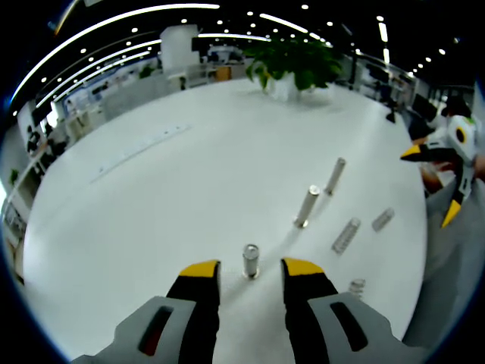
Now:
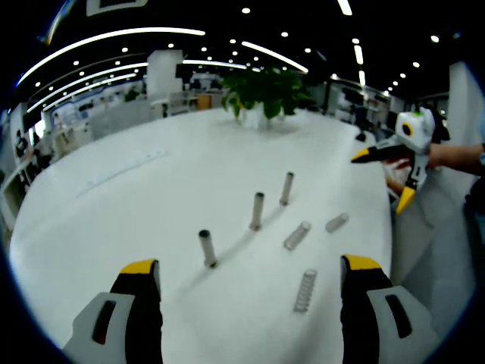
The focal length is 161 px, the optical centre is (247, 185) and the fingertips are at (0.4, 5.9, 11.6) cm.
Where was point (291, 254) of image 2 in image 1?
[339, 258]
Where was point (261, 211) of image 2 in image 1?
[311, 208]
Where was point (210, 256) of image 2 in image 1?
[251, 266]
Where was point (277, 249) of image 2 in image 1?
[326, 251]
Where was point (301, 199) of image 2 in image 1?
[346, 188]
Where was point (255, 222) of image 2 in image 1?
[302, 219]
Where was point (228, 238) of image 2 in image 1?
[271, 238]
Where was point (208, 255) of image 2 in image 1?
[248, 264]
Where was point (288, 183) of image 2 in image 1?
[337, 172]
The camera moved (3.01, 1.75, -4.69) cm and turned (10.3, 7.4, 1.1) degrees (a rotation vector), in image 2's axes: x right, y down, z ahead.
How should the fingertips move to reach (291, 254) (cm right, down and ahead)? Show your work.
Match in image 1: (339, 258)
Lens distortion: too large to triangulate
Estimated depth: about 18.9 cm
Right of the camera: about 5.7 cm
Down from the camera: about 8.8 cm
From the fingertips = (right, down, depth) - fingertips = (5.7, 8.8, 18.9) - (0.4, 5.9, 11.6) = (5.3, 2.9, 7.3) cm
Is that point where the fingertips would close? no
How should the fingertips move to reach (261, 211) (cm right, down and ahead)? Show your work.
Match in image 1: (311, 208)
Lens distortion: too large to triangulate
Estimated depth: about 20.4 cm
Right of the camera = (x - centre x) * depth / focal length = (261 - 247) * 20.4 / 161 = 1.8 cm
Down from the camera = (y - centre y) * depth / focal length = (211 - 185) * 20.4 / 161 = 3.3 cm
From the fingertips = (right, down, depth) - fingertips = (1.8, 3.3, 20.4) - (0.4, 5.9, 11.6) = (1.4, -2.6, 8.8) cm
Is that point where the fingertips would close? no
